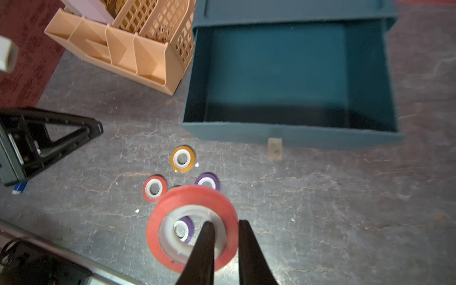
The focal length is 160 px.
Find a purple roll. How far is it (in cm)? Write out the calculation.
Position in the image: (206, 177)
Edges: (198, 177), (219, 183)
Apparent size = √((219 - 198)² + (183 - 177)²) = 22 px
Real size ≈ 4.7 cm
Distance = focal length × real size / apparent size = 160 × 4.7 / 22 = 34.2 cm
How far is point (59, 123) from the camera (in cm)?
17.1
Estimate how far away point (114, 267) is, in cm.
32.9
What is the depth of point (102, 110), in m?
0.42
